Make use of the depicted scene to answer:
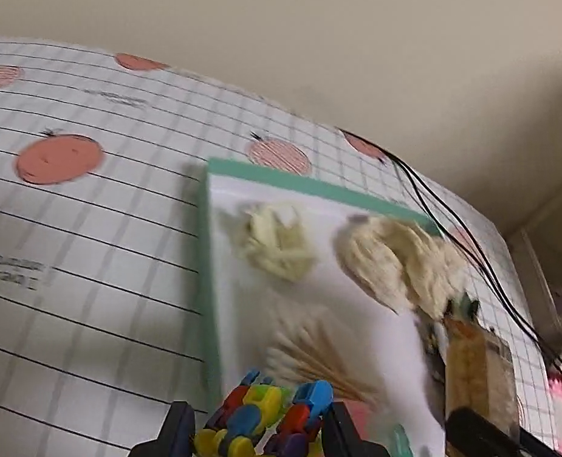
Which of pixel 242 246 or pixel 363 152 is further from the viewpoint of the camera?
pixel 363 152

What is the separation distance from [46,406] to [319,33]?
1.507 ft

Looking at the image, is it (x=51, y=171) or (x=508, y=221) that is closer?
(x=51, y=171)

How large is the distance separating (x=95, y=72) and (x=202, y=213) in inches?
9.63

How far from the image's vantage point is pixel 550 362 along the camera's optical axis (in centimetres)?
36.7

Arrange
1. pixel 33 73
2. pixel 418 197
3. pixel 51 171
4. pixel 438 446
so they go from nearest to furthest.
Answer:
1. pixel 438 446
2. pixel 51 171
3. pixel 33 73
4. pixel 418 197

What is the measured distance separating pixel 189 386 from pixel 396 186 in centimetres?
34.7

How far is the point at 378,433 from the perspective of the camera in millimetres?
206

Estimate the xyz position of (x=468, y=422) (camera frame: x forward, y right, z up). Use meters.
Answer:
(0.136, 0.087, -0.081)

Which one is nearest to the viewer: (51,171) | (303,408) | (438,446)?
(303,408)

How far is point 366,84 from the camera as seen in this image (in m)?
0.46

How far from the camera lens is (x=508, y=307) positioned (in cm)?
39.0

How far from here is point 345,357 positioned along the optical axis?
0.20m

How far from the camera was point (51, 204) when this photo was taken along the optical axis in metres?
0.22

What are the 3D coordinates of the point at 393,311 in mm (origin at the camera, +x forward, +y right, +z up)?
(285, 91, -63)

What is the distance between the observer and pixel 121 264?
214 mm

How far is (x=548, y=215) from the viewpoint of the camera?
21.27 inches

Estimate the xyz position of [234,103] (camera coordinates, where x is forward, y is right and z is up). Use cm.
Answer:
(40.3, -4.9, 14.3)

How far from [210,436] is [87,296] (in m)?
0.13

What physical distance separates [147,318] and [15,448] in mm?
104

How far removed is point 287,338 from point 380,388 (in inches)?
2.56

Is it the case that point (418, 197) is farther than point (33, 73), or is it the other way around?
point (418, 197)

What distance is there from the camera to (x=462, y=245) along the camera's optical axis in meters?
0.42
